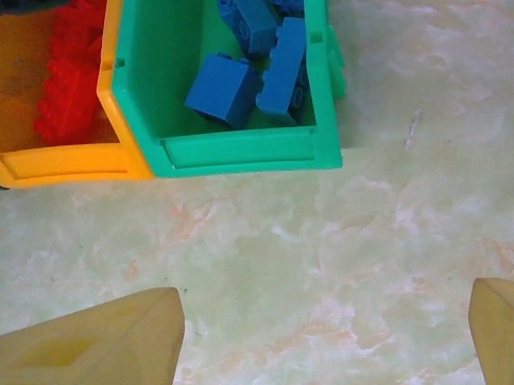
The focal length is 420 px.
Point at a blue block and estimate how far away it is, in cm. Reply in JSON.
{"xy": [227, 84], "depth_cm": 26.3}
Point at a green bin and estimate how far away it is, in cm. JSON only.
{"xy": [171, 22], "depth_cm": 27.5}
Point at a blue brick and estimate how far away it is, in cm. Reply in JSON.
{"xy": [283, 98], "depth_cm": 25.3}
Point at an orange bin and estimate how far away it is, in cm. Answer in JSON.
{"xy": [11, 44], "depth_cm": 29.1}
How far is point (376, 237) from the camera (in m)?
0.253
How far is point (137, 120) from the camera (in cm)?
23.7
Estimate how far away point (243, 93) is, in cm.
26.8
